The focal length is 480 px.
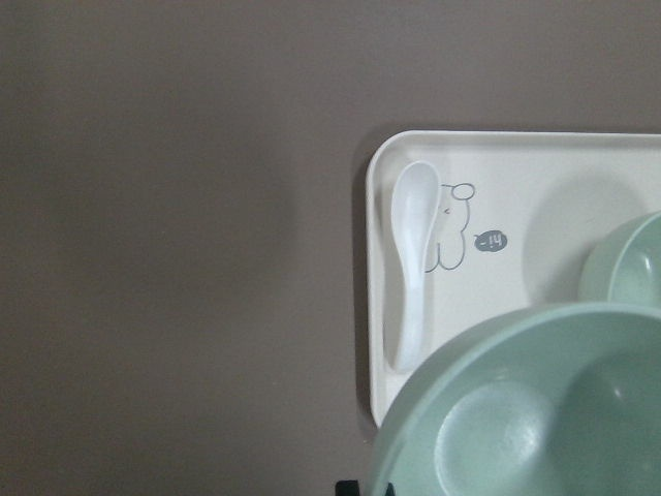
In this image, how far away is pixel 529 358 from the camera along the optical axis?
186mm

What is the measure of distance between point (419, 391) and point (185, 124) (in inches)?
8.64

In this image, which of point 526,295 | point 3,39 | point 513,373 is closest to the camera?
point 513,373

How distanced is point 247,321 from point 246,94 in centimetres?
14.7

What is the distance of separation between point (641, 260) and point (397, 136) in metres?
0.23

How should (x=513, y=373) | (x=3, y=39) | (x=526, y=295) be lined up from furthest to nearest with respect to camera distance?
(x=526, y=295) > (x=3, y=39) > (x=513, y=373)

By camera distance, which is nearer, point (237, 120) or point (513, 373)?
point (513, 373)

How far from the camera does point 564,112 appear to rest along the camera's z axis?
0.38m

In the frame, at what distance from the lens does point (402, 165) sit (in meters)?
0.34

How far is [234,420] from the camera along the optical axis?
1.037 ft

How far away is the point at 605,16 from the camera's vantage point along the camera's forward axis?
1.270ft

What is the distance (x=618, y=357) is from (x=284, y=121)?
0.23 metres

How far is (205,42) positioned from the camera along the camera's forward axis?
0.981 ft

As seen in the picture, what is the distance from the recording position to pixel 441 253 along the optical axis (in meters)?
0.35

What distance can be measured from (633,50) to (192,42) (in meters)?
0.35

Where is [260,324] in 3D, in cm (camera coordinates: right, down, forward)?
(-4.6, 4.9, 31.8)

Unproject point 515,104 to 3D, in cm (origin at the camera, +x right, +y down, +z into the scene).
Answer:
(14.1, -11.1, 36.7)

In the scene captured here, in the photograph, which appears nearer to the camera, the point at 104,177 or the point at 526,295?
the point at 104,177

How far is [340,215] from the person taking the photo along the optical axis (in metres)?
0.33

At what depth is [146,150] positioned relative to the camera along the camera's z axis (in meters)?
0.29

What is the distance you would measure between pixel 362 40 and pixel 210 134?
0.403 ft

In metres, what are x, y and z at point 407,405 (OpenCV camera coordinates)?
(0.026, 0.053, 0.163)

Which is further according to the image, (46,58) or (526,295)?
(526,295)
